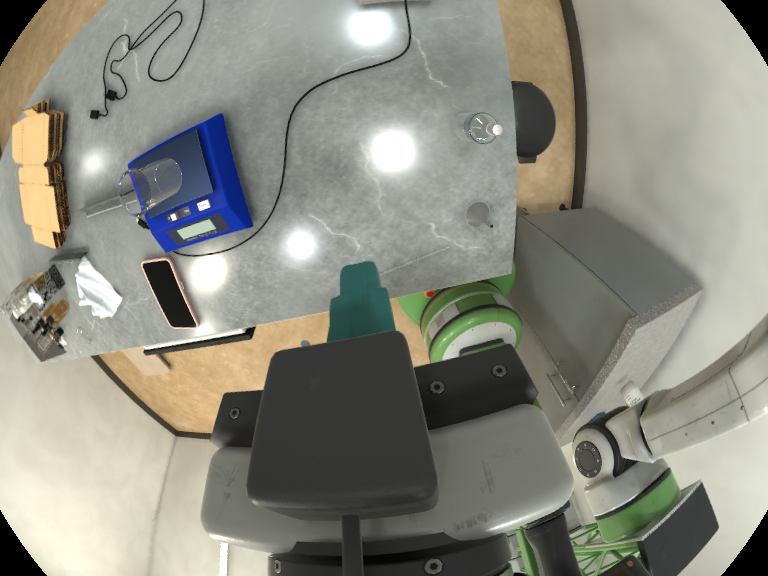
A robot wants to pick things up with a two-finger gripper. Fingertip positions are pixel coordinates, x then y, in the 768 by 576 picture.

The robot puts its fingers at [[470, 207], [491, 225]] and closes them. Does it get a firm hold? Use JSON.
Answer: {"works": true}

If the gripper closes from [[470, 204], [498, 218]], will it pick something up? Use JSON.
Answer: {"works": true}

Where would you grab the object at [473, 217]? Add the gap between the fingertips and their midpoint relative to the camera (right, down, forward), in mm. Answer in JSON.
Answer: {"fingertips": [[478, 196], [482, 237]], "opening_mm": 64, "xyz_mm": [137, -100, 355]}

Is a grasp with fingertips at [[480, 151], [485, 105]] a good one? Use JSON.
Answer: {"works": true}

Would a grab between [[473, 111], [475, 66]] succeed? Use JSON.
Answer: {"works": false, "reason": "misses"}

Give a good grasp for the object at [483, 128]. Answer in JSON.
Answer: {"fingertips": [[481, 151], [483, 105]]}

